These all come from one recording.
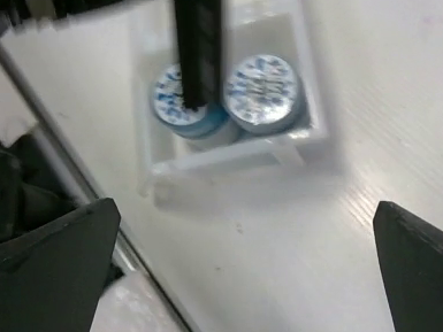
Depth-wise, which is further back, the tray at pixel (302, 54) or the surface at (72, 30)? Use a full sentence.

Between the tray at pixel (302, 54) and the surface at (72, 30), the one lying at greater depth is the surface at (72, 30).

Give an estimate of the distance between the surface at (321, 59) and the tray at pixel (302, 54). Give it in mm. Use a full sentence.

The surface at (321, 59) and the tray at pixel (302, 54) sit about 85 millimeters from each other.

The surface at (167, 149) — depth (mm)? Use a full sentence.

Along the camera's viewing axis, the surface at (167, 149) is 435 millimeters out.

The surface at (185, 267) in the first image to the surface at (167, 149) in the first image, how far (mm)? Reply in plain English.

Straight-line distance, the surface at (185, 267) in the first image to the surface at (167, 149) in the first image: 111 millimeters.

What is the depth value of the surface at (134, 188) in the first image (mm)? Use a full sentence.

The estimated depth of the surface at (134, 188) in the first image from the camera is 455 millimeters.

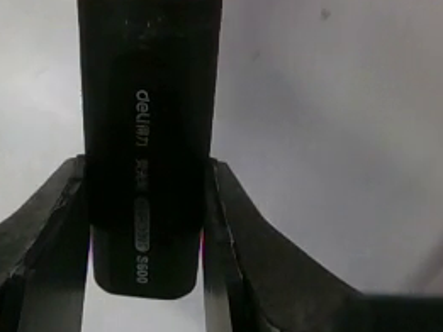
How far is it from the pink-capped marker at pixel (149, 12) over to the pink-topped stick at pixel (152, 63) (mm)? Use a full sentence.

The distance separating the pink-capped marker at pixel (149, 12) and the pink-topped stick at pixel (152, 63) is roughly 10 millimeters.

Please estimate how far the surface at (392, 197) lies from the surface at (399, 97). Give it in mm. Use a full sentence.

The 3D distance between the surface at (392, 197) and the surface at (399, 97) comes to 32 millimeters.

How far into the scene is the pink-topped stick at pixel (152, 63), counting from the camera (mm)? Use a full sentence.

Judging by eye, the pink-topped stick at pixel (152, 63) is 119 millimeters from the camera.

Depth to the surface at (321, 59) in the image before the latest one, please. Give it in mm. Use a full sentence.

Along the camera's viewing axis, the surface at (321, 59) in the image before the latest one is 419 millimeters out.

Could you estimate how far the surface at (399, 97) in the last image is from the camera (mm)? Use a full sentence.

The distance from the camera to the surface at (399, 97) in the last image is 197 millimeters.

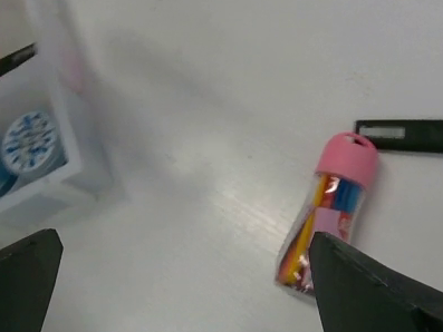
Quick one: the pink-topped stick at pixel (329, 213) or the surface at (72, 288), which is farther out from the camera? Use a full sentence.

Ranking the surface at (72, 288) and the pink-topped stick at pixel (329, 213) by depth, the farther comes out as the surface at (72, 288).

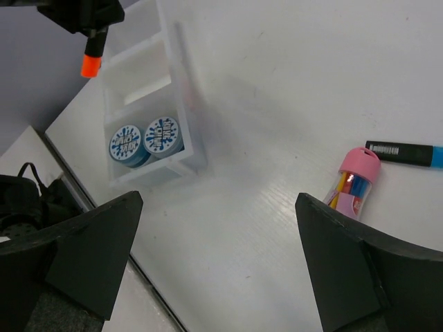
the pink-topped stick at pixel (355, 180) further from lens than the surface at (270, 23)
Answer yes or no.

No

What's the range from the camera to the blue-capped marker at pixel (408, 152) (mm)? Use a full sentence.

Judging by eye, the blue-capped marker at pixel (408, 152) is 331 millimeters from the camera.

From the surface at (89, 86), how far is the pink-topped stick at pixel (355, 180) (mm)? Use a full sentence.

From the surface at (89, 86) to the pink-topped stick at pixel (355, 180) it is 584 millimeters.

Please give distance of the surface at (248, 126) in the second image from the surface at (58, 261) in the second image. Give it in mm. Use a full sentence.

Taking depth into account, the surface at (248, 126) in the second image and the surface at (58, 261) in the second image are 111 millimeters apart.

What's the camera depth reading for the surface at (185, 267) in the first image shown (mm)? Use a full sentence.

The z-distance from the camera to the surface at (185, 267) in the first image shown is 415 millimeters.

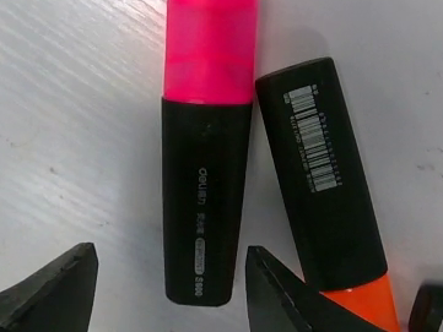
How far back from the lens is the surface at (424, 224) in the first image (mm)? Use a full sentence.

The estimated depth of the surface at (424, 224) in the first image from the camera is 116 millimeters.

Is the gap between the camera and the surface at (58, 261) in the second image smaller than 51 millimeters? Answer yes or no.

No

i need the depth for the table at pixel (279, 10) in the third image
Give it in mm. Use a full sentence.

Relative to the camera, the table at pixel (279, 10) in the third image sits at a depth of 436 millimeters.

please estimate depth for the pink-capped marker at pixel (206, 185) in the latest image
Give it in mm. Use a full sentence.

Judging by eye, the pink-capped marker at pixel (206, 185) in the latest image is 150 millimeters from the camera.

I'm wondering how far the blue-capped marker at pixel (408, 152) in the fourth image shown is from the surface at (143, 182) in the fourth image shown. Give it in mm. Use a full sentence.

distance from the surface at (143, 182) in the fourth image shown to the blue-capped marker at pixel (408, 152) in the fourth image shown is roughly 368 millimeters

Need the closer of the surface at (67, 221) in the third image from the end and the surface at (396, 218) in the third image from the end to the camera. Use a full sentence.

Between the surface at (67, 221) in the third image from the end and the surface at (396, 218) in the third image from the end, the one closer to the camera is the surface at (396, 218) in the third image from the end.

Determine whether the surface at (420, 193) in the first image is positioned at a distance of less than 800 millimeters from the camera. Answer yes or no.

Yes

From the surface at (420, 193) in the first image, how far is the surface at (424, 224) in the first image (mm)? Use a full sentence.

The surface at (424, 224) in the first image lies at a distance from the surface at (420, 193) in the first image of about 267 millimeters.

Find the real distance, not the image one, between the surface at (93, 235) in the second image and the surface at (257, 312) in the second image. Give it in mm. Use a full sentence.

The direct distance between the surface at (93, 235) in the second image and the surface at (257, 312) in the second image works out to 80 millimeters.

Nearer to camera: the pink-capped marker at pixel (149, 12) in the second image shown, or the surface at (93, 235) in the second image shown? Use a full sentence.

Looking at the pink-capped marker at pixel (149, 12) in the second image shown and the surface at (93, 235) in the second image shown, the camera sits closer to the pink-capped marker at pixel (149, 12) in the second image shown.

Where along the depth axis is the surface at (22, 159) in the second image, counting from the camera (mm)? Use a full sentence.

The depth of the surface at (22, 159) in the second image is 212 millimeters.

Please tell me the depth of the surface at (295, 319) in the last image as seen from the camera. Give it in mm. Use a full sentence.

From where the picture was taken, the surface at (295, 319) in the last image is about 87 millimeters away.

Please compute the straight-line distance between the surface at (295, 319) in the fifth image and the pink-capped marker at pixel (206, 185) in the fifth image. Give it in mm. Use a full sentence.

The actual distance between the surface at (295, 319) in the fifth image and the pink-capped marker at pixel (206, 185) in the fifth image is close to 69 millimeters.

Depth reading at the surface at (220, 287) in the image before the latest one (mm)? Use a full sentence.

The depth of the surface at (220, 287) in the image before the latest one is 370 millimeters.

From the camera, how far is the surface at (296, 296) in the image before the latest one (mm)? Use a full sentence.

The photo places the surface at (296, 296) in the image before the latest one at a depth of 334 millimeters.

